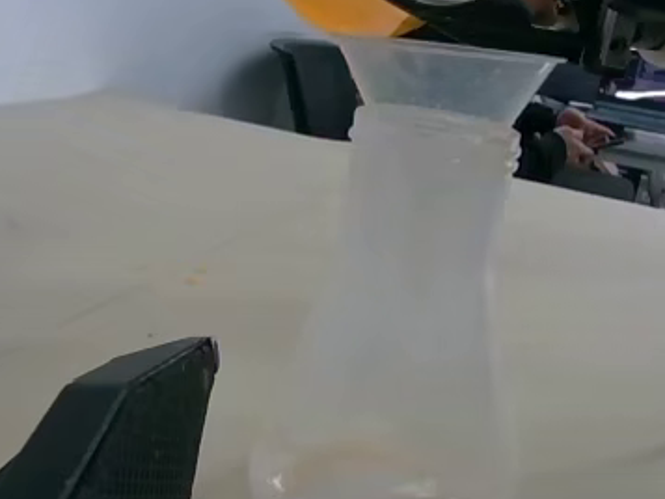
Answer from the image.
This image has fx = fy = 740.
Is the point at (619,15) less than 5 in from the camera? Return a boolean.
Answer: False
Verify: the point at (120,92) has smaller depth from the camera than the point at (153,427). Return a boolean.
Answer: False
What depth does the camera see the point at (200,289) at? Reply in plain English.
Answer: Measured from the camera, the point at (200,289) is 15.9 in away.
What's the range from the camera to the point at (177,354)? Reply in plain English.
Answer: From the lens, the point at (177,354) is about 3.6 in away.
